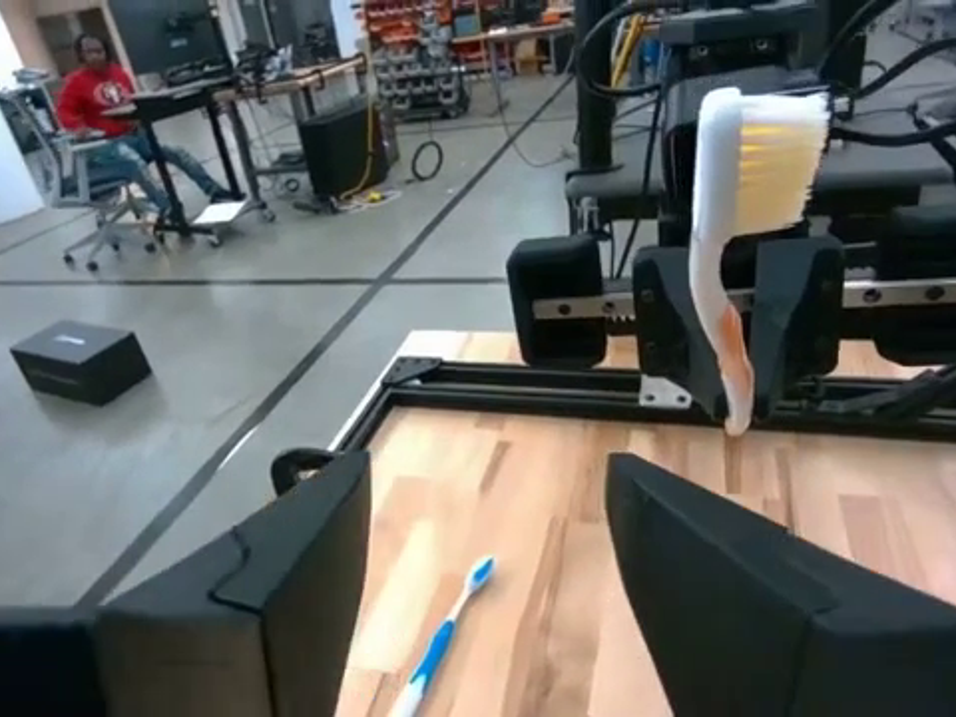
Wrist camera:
Where does the brush located at (x=763, y=130) sit laterally compared with the fingertips (mm)? No need to be exact.
right by 33 mm
In the gripper's camera frame: up or down to point at the brush located at (x=763, y=130)?
up
Quick one: fingertip distance to the white-blue toothbrush located at (x=478, y=576) (mm)? No need to be exact.
434 mm
